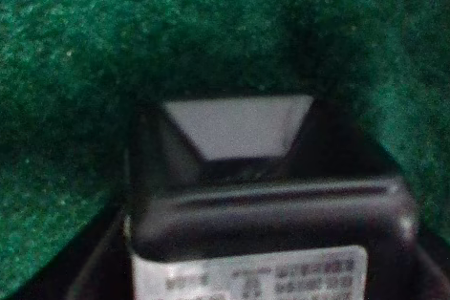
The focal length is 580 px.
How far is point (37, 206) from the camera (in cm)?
11.9
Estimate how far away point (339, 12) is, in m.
0.11
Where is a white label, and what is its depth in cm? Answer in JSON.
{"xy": [250, 290], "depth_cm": 8.1}
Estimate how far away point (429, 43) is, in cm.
11.8
